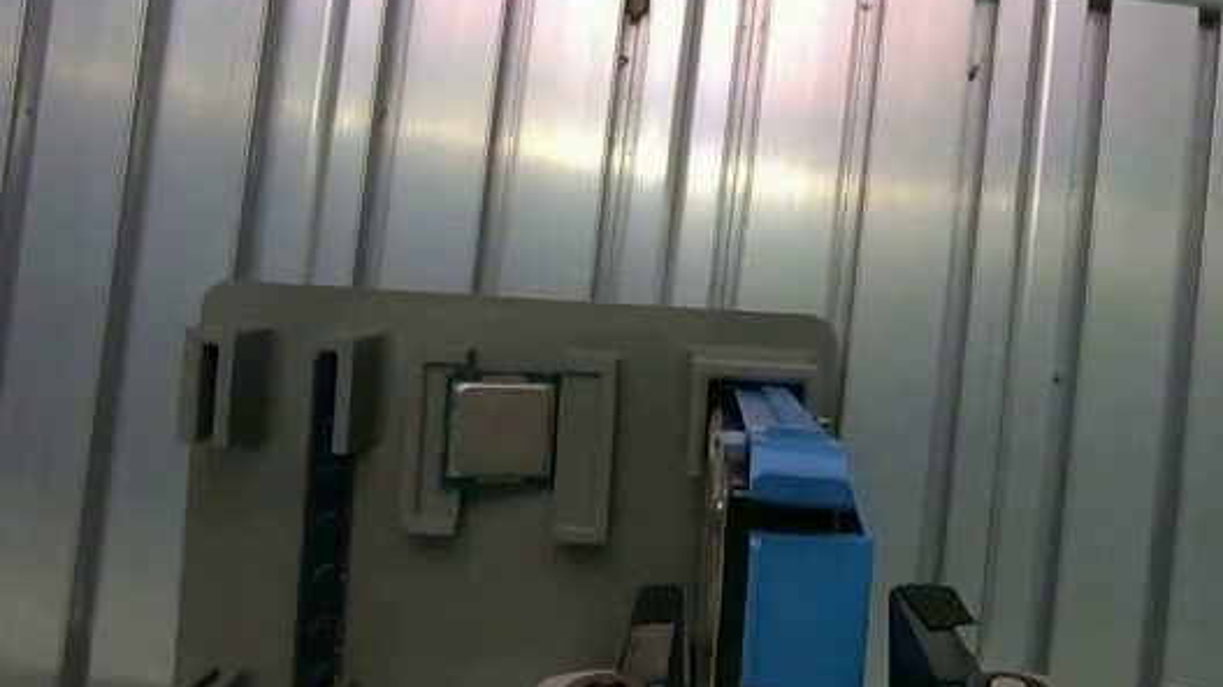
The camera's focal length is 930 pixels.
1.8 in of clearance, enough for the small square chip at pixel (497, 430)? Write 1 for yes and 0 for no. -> 1
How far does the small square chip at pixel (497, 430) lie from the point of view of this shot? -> Estimated at 29.0 cm.
